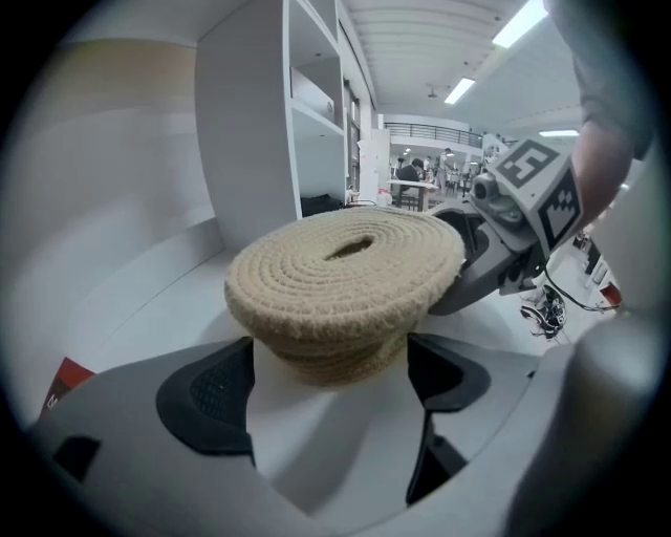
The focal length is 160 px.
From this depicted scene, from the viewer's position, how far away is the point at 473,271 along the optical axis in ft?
0.321

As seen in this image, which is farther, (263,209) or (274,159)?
(263,209)

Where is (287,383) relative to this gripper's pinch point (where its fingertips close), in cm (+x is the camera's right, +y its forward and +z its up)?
(-4.8, 0.5, -5.0)

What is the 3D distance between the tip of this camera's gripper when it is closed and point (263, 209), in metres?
0.231

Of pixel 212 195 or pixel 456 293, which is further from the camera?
pixel 212 195

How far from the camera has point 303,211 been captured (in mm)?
444

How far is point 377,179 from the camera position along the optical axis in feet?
7.675

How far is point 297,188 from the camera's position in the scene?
21.5cm

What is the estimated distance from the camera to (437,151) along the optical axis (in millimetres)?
3290

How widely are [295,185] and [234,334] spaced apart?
208mm

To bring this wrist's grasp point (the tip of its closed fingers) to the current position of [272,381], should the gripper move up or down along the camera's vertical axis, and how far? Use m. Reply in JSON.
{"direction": "down", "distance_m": 0.050}

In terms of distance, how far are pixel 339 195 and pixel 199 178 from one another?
0.400 metres

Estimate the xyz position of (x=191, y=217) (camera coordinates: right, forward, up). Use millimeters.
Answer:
(-376, 322, 125)

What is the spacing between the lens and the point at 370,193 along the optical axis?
240.1cm

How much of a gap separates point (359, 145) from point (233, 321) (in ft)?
9.168

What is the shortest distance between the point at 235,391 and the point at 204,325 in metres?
0.142

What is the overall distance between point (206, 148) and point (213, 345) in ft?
1.141

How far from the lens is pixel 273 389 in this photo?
0.110m

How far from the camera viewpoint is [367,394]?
105 millimetres

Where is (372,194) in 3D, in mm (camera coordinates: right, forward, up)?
(625, 2399, 1146)

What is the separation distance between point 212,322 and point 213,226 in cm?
24.3

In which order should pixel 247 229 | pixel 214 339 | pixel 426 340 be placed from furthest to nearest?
1. pixel 247 229
2. pixel 214 339
3. pixel 426 340

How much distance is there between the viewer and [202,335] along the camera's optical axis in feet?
0.483

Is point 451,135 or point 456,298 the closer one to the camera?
point 456,298

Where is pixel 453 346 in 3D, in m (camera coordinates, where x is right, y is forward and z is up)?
(0.064, 0.067, -0.044)

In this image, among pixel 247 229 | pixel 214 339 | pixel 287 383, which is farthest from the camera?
pixel 247 229

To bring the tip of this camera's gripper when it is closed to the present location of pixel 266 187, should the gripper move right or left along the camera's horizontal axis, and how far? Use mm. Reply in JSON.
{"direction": "left", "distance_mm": 110}
